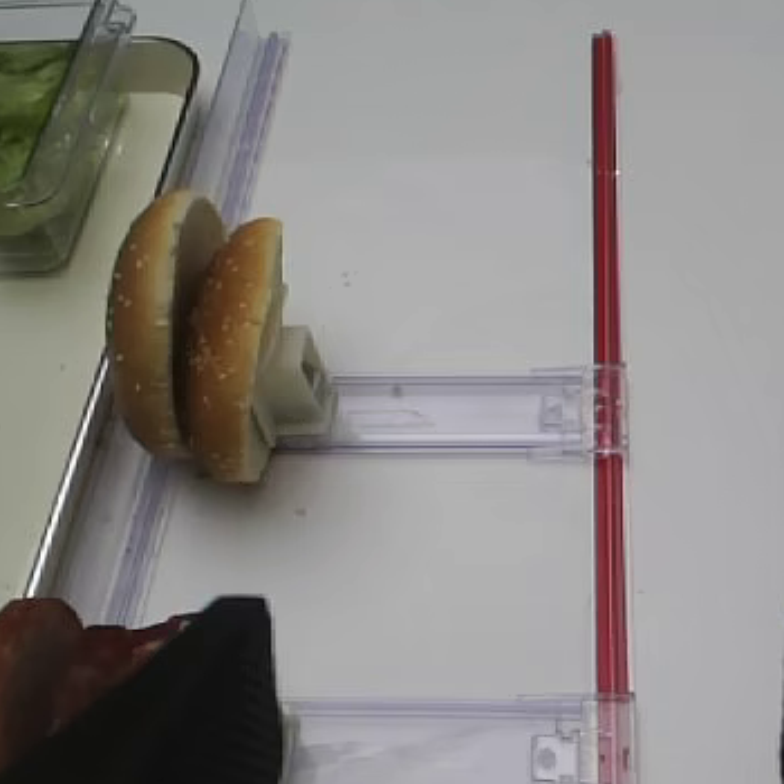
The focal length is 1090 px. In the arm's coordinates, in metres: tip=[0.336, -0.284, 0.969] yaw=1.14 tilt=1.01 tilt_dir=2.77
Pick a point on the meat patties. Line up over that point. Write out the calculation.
Meat patties: at (32, 682)
Going straight down, the gripper lands: below the picture
Offset right in the picture ≈ -0.146 m
Offset up in the picture ≈ 0.065 m
Picture right, in the arm's axes = (cos(yaw), sin(yaw)) = (cos(1.14), sin(1.14)) = (0.418, 0.909)
Picture up, in the arm's axes = (-sin(yaw), cos(yaw)) = (-0.909, 0.418)
Move = offset right · picture right + offset up · picture up = -0.146 · (0.418, 0.909) + 0.065 · (-0.909, 0.418) = (-0.120, -0.106) m
Goal = tip + move = (0.336, -0.284) + (-0.120, -0.106) = (0.216, -0.390) m
Distance to move = √((-0.120)² + (-0.106)²) = 0.160 m
Already lined up (within 0.02 m)? 0.160 ≥ 0.02, so no
